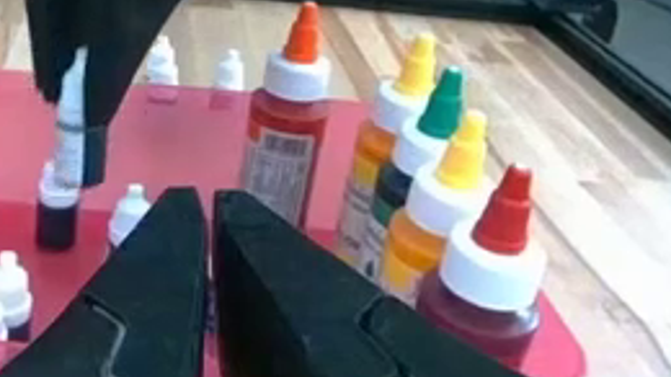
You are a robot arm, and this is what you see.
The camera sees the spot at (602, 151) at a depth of 590 millimetres.
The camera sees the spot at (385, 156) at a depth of 351 millimetres.
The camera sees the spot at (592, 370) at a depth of 388 millimetres.
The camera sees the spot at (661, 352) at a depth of 410 millimetres.
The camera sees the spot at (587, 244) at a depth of 480 millimetres.
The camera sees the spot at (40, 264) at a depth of 361 millimetres.
